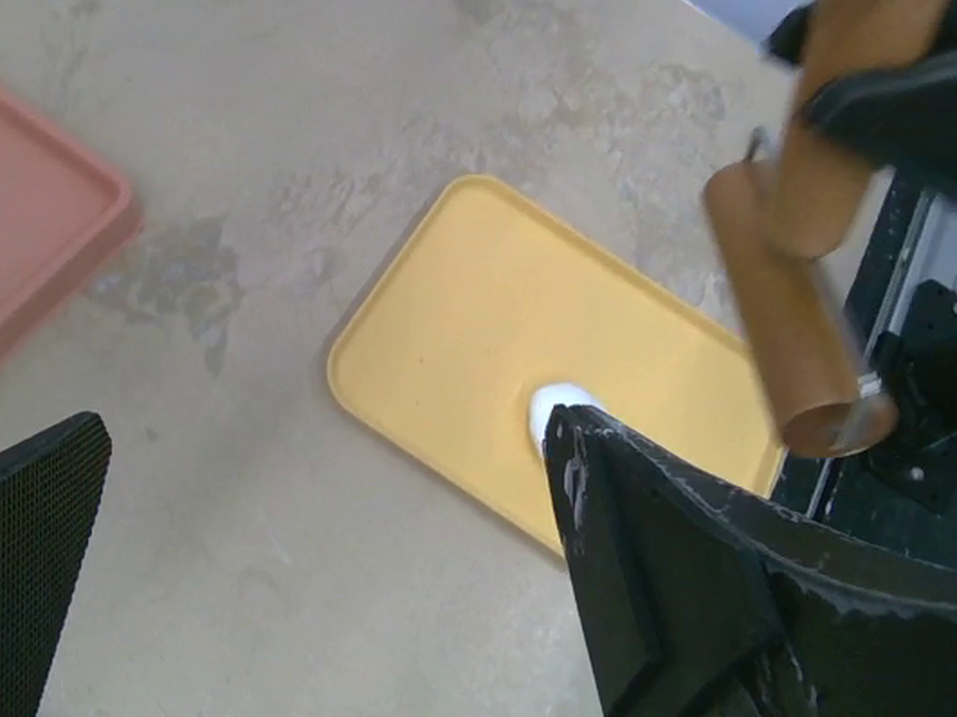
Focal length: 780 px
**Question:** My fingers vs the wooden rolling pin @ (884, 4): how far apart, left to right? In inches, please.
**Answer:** Right by 4.7 in

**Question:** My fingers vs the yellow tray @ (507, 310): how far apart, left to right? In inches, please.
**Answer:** Right by 4.1 in

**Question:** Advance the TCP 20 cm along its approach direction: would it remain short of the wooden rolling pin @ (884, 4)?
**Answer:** No

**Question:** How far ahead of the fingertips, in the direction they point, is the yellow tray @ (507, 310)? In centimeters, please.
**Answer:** 28.6 cm

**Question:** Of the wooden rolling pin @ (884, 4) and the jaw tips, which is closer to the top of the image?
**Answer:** The wooden rolling pin @ (884, 4)

